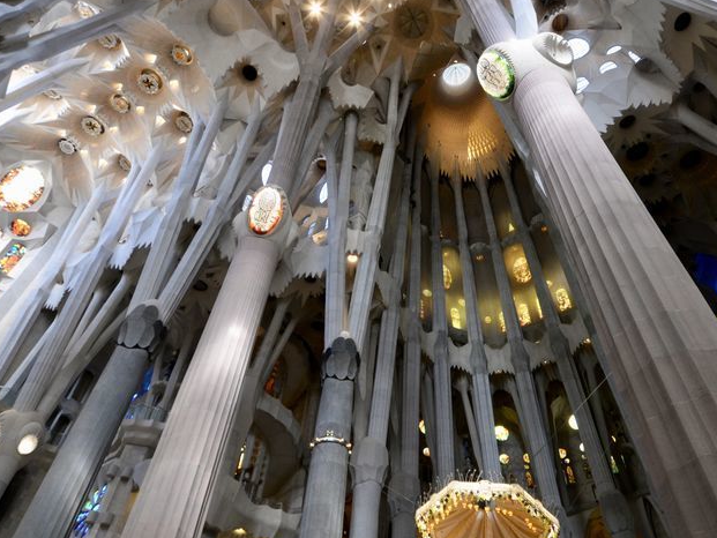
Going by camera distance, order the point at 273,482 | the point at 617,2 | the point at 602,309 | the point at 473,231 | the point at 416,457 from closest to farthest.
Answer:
the point at 602,309, the point at 617,2, the point at 416,457, the point at 273,482, the point at 473,231

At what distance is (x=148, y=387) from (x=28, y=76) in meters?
8.79

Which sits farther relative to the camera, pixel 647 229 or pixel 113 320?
pixel 113 320

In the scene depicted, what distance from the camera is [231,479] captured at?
1231 cm

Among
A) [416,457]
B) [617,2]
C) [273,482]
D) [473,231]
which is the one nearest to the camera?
[617,2]

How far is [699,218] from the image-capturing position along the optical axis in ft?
46.9

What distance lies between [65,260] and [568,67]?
14745mm

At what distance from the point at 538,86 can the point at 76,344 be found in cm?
1143

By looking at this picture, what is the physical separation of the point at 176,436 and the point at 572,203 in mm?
5885

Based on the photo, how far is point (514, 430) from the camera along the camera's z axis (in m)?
17.2

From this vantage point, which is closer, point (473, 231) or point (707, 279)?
point (707, 279)

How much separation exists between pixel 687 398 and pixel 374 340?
1049cm

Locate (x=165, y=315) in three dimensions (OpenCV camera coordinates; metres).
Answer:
(-3.63, 0.94, 11.07)

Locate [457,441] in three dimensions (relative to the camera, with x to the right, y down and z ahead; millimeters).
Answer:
(2957, 5142, 16676)

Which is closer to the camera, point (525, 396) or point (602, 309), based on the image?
point (602, 309)

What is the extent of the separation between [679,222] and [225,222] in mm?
11346

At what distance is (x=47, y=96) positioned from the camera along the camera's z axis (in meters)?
18.1

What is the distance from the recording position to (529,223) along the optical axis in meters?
19.3

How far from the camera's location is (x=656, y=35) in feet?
35.6

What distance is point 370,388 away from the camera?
13.3 metres

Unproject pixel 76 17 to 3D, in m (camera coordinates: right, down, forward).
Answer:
(-6.73, -5.96, 14.54)

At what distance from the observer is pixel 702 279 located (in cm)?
1565

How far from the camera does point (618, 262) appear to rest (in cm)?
529
